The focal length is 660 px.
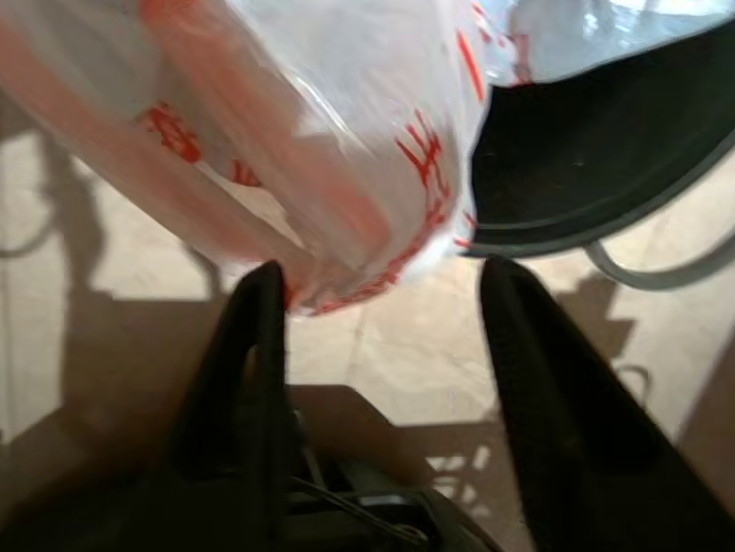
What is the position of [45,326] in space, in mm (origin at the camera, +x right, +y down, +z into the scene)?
(-267, 41, 518)

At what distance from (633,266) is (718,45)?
1.385 feet

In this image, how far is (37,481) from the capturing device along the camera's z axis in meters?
0.574

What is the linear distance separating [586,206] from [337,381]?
391 mm

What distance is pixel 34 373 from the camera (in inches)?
20.93

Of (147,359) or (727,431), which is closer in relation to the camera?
(147,359)

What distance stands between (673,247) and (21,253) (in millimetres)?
625

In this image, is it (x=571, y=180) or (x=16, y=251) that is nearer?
(x=571, y=180)

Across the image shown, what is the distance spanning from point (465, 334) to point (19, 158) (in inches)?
16.99

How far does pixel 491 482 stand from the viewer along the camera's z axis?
2.576ft

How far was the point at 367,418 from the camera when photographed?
0.676m

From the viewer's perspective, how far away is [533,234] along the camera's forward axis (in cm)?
28.2

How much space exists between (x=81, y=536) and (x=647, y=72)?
0.519 m

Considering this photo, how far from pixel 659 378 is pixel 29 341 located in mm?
687

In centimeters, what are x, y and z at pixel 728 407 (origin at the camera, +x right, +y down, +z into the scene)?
(46.2, 17.1, 87.1)

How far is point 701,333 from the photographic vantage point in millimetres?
788

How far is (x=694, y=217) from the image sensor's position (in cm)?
70.2

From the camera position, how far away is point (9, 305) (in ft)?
1.645

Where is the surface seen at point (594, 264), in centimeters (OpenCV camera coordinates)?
(22.6, -1.1, 68.5)

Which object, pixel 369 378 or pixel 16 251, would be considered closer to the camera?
pixel 16 251

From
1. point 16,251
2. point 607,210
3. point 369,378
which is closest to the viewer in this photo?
point 607,210

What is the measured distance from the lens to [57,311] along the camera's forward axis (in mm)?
516

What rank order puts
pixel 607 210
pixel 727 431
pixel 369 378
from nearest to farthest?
1. pixel 607 210
2. pixel 369 378
3. pixel 727 431
